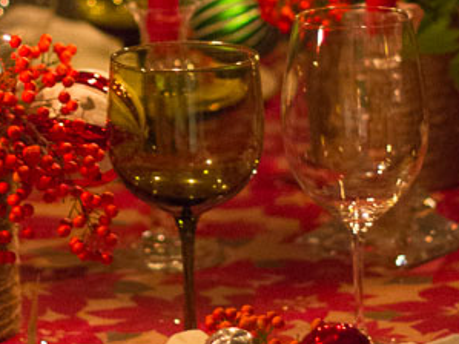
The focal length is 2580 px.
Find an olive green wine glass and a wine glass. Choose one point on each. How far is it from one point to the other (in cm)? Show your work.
Olive green wine glass: pixel (184, 131), depth ≈ 133.8 cm
Wine glass: pixel (355, 114), depth ≈ 135.3 cm
Offset across the image ≈ 9.0 cm
Depth offset = 135.3 - 133.8 = 1.5 cm
Distance = √(offset across the image² + depth offset²) = √(9.0² + 1.5²) = 9.1 cm
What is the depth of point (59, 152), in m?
1.418
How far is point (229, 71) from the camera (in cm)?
134.1
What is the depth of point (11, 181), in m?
1.418
